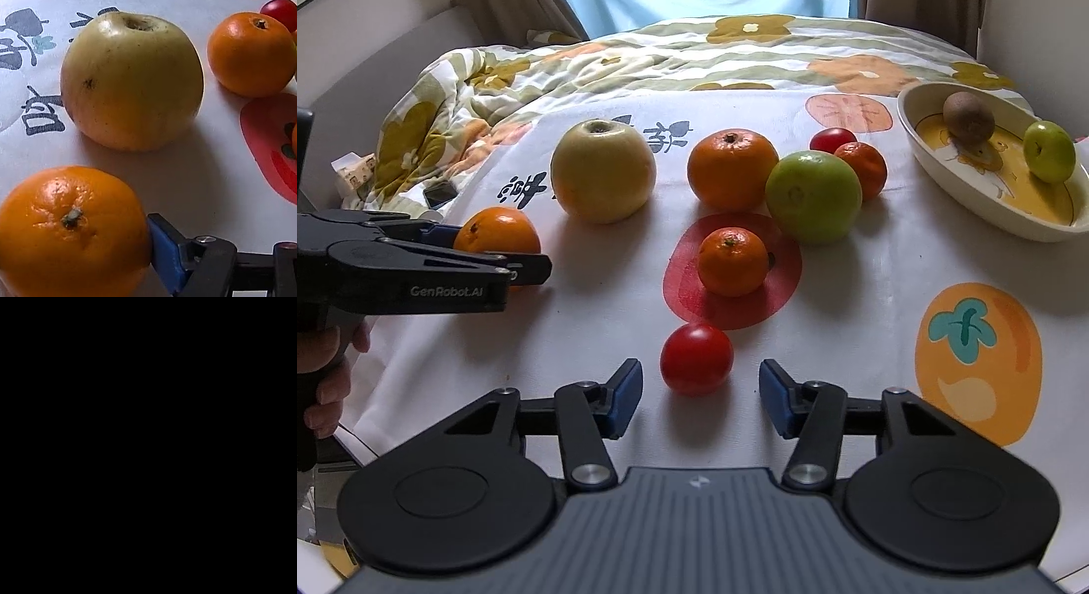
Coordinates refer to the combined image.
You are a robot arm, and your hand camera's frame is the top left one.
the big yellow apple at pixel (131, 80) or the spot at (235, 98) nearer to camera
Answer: That's the big yellow apple at pixel (131, 80).
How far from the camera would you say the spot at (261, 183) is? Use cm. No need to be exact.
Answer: Looks like 20 centimetres.
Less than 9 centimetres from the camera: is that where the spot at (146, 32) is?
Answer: No
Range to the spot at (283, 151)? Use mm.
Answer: 219 millimetres.
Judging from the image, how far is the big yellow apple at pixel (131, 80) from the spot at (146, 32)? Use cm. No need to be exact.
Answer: About 3 centimetres apart.
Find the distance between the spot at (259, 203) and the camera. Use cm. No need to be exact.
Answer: Estimated at 20 centimetres.
